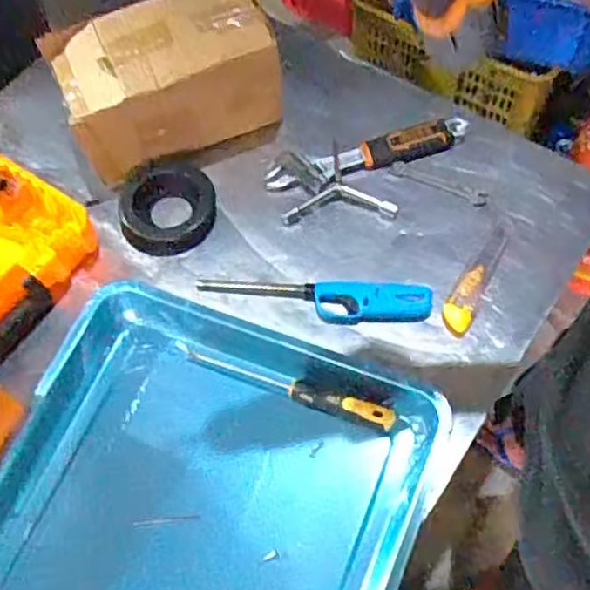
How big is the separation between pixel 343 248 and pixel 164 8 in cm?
33.3

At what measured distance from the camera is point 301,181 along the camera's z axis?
81.8 cm

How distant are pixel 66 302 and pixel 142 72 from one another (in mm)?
265

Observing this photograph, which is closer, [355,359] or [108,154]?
[355,359]

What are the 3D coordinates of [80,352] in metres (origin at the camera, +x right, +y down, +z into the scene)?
(-0.219, 0.060, 0.699)

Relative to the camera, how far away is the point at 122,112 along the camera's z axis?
0.755 metres

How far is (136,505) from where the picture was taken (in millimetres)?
661

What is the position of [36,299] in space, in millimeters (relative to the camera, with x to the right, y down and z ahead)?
(-279, 6, 744)

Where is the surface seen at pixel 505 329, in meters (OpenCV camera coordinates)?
(0.228, 0.038, 0.712)

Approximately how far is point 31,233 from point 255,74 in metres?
0.314

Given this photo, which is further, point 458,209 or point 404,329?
point 458,209

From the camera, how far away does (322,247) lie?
0.781 m

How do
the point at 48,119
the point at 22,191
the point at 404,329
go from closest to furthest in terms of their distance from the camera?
the point at 404,329 < the point at 22,191 < the point at 48,119

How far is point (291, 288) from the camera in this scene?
2.501 ft

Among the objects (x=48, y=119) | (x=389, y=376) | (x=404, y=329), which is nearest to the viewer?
(x=389, y=376)

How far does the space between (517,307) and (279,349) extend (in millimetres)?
268

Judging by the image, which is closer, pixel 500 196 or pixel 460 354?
pixel 460 354

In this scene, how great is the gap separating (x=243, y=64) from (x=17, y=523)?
532 millimetres

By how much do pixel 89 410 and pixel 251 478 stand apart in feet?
0.599

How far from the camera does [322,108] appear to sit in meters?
0.866

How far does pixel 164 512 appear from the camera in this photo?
0.656 meters

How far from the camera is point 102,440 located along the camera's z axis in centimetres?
69.0

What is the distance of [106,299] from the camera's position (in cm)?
70.9
